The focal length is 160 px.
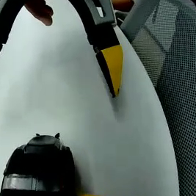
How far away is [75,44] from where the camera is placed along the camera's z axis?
28.2 cm

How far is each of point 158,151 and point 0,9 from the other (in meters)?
0.238

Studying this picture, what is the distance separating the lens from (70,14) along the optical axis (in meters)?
0.371

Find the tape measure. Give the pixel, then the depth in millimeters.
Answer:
[35, 189], 63 millimeters

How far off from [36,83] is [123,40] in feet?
0.691

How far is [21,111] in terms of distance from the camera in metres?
0.179

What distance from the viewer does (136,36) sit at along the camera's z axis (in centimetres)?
34.9

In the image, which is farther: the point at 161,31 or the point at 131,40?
the point at 131,40

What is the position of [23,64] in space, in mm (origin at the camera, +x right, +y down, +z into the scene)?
(-118, -59, 231)

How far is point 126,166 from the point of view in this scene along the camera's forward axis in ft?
0.547

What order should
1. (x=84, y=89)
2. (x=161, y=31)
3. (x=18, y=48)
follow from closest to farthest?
(x=84, y=89), (x=18, y=48), (x=161, y=31)

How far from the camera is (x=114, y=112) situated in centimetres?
20.6

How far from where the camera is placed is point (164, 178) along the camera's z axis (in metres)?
0.168

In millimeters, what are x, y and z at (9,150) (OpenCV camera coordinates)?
(-96, 59, 146)

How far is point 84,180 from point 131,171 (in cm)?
5.7

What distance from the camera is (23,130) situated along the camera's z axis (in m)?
0.164

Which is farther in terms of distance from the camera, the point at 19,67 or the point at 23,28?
the point at 23,28

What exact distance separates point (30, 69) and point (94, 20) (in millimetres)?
142
